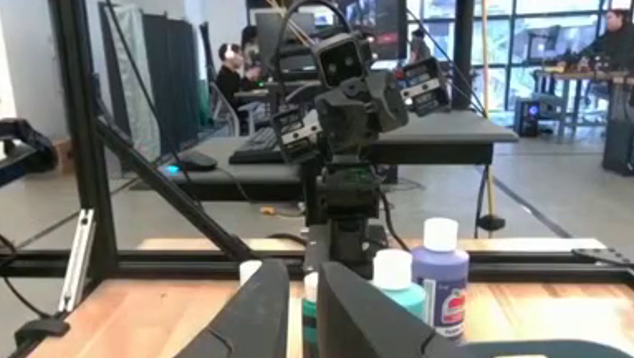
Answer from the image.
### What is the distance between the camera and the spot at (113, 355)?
~55.6 cm

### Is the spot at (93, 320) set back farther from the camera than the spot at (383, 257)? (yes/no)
Yes

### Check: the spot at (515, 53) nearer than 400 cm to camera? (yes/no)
No

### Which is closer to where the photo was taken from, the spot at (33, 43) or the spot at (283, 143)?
The spot at (283, 143)

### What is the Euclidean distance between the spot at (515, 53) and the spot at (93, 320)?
~547.0 cm

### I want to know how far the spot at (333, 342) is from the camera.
~9.1 cm

